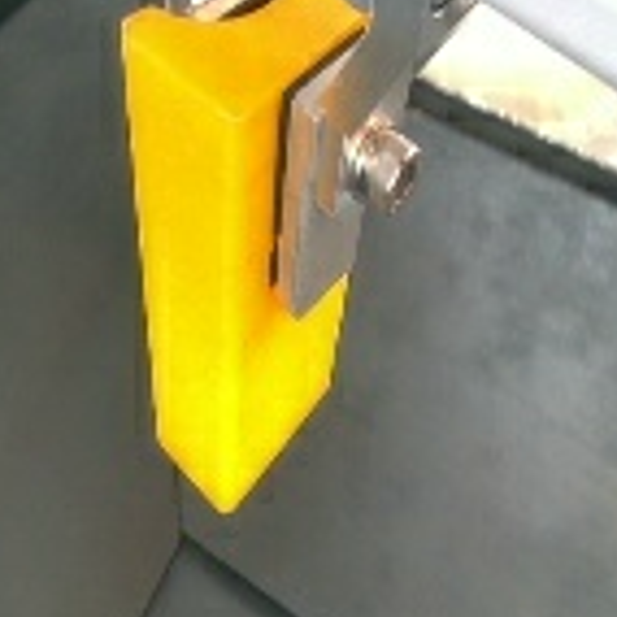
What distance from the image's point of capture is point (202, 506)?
0.352 metres

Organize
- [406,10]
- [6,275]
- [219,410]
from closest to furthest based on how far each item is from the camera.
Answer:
[406,10] → [219,410] → [6,275]

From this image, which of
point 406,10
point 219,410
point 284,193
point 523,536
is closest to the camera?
point 406,10

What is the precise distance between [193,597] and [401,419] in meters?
0.131

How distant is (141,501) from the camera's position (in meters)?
0.341

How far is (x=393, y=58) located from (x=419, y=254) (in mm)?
236

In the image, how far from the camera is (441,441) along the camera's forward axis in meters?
0.335

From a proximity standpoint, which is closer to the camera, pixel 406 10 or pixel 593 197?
pixel 406 10

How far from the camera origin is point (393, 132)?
115 mm

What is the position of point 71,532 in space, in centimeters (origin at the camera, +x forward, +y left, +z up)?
(30.8, 11.2, -8.0)

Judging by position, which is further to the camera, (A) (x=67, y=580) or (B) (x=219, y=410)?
(A) (x=67, y=580)

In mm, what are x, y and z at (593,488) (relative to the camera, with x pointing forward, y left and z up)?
(322, -128, -62)

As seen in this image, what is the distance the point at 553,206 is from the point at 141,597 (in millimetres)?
245

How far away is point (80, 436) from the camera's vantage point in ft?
1.042

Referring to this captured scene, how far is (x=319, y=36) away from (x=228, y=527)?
9.93 inches

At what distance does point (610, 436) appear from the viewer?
321mm

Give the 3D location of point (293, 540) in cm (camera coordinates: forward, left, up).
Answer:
(34.6, 0.8, -8.9)

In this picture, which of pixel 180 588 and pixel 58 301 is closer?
pixel 58 301

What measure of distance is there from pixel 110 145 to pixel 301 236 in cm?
24.9

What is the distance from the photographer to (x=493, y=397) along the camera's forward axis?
331mm

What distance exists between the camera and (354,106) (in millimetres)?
113

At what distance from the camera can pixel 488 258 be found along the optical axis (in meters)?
0.335

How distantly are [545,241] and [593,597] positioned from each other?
124mm
